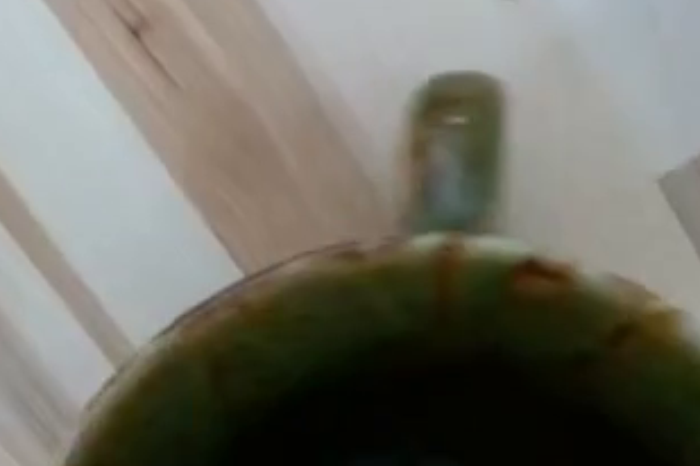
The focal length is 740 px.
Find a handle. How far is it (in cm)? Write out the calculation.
Location: (458, 107)
Edge pixels: (408, 151), (499, 154)
Span in the image = √((499 − 408)² + (154 − 151)²) = 91 px
Real span ≈ 2.0 cm
Depth = focal length × real span / span in the image = 740 × 2.0 / 91 = 16.3 cm
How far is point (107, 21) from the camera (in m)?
0.166
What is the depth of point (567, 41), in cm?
15.6
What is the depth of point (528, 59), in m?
0.158
